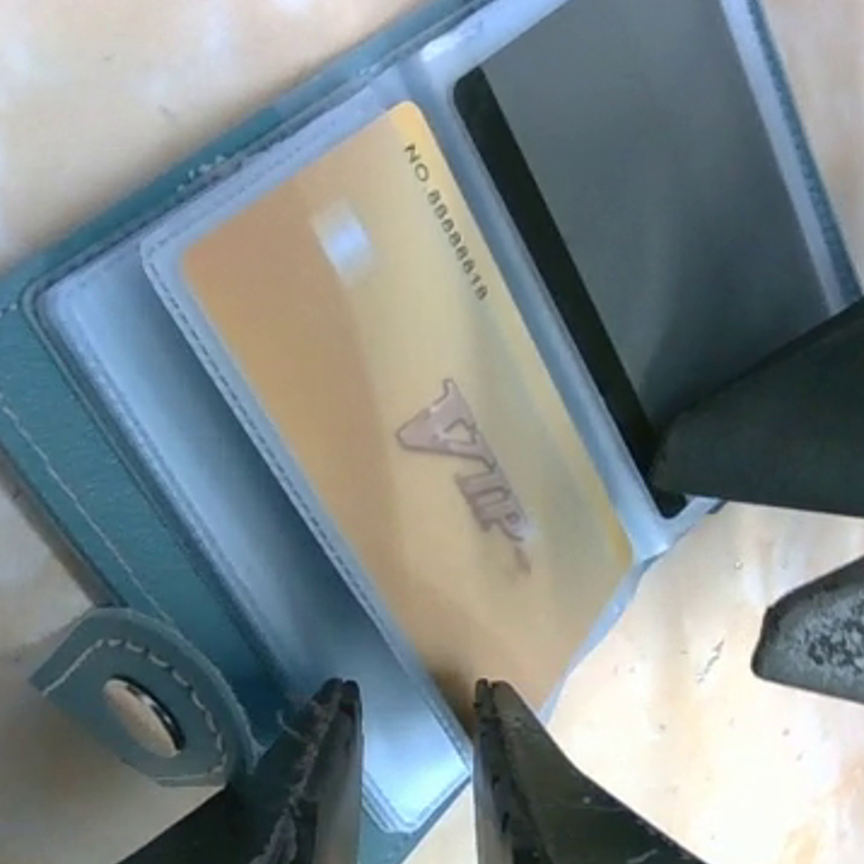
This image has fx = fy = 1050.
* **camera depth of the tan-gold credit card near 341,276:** 143mm.
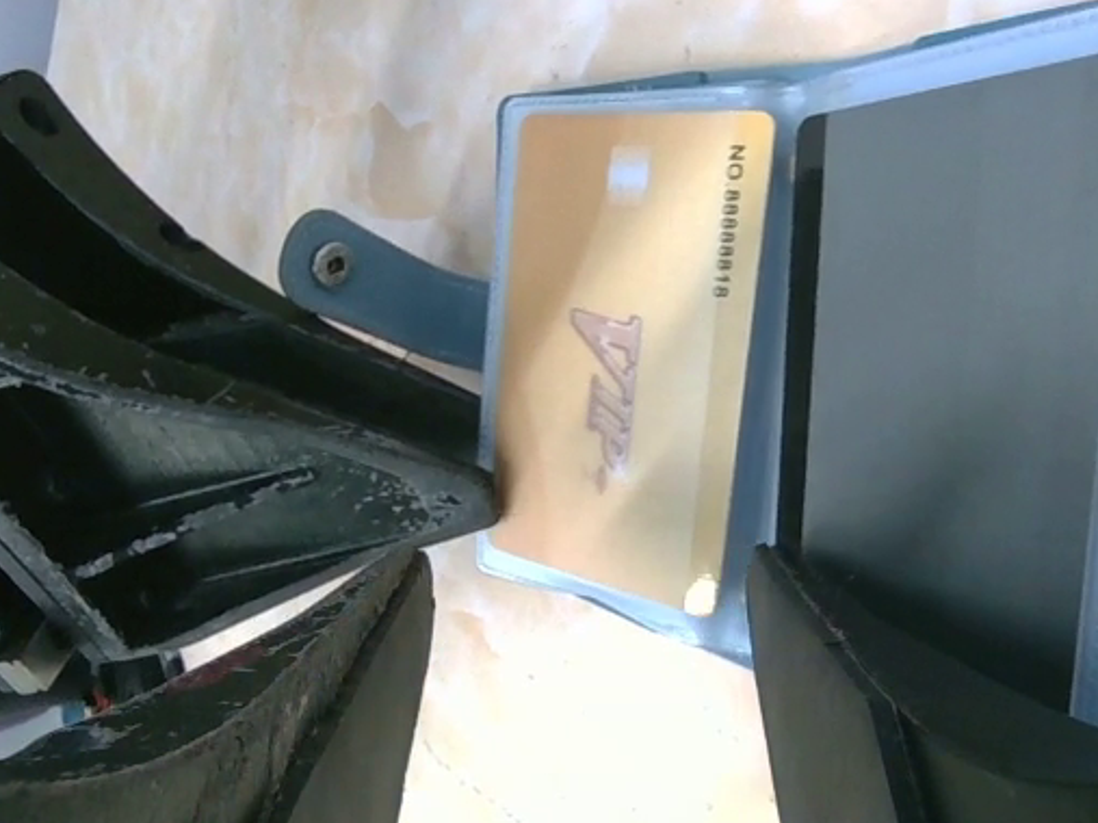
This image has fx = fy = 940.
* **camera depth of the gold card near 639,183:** 164mm.
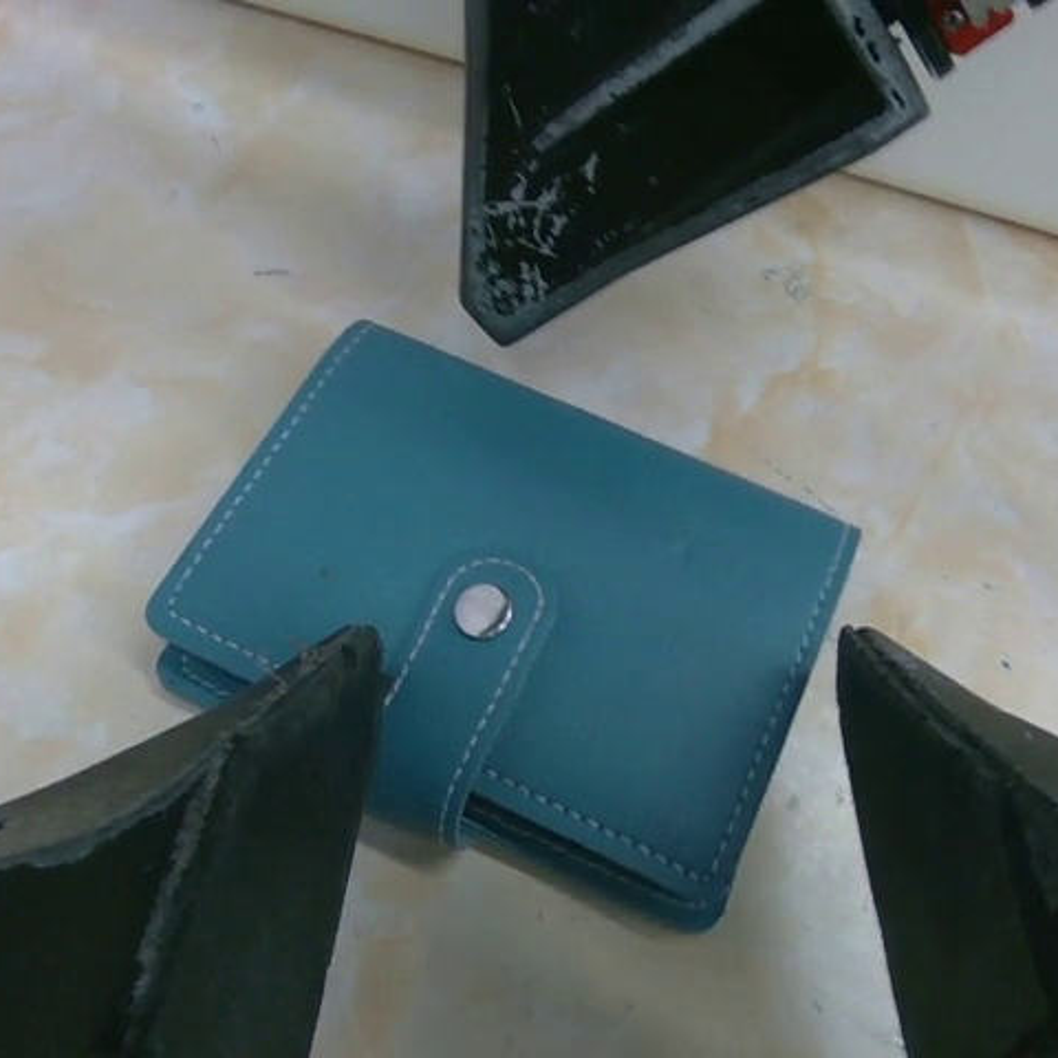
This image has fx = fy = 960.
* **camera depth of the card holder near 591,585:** 162mm.
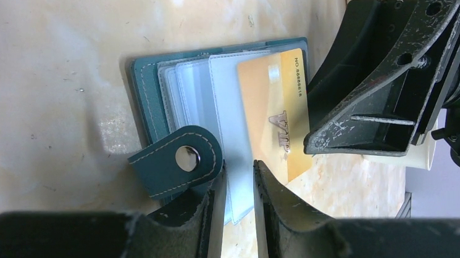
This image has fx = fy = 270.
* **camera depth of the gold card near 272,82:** 158mm.
